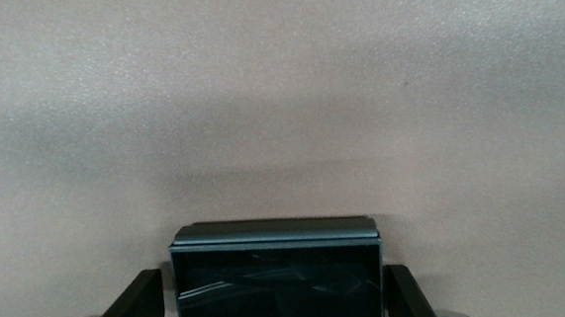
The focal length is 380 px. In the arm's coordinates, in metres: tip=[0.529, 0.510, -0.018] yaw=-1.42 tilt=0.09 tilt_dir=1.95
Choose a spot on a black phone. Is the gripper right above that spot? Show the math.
Black phone: pixel (276, 292)
Spot straight below the gripper: (276, 274)
Error right in the image ≈ 0.006 m
Error up in the image ≈ 0.013 m (as if seen from straight overhead; perspective puts the point's pixel below the landing spot)
Image right, in the arm's axes = (cos(yaw), sin(yaw)) = (cos(-1.42), sin(-1.42)) = (0.150, -0.989)
Image up, in the arm's axes = (-sin(yaw), cos(yaw)) = (0.989, 0.150)
Move = error right · image right + error up · image up = 0.006 · (0.150, -0.989) + 0.013 · (0.989, 0.150) = (0.014, -0.004) m
Target = tip + move = (0.529, 0.510) + (0.014, -0.004) = (0.543, 0.506) m
Length of the move = √(0.014² + (-0.004)²) = 0.015 m
Lined up (within 0.02 m)? 0.015 < 0.02, so yes
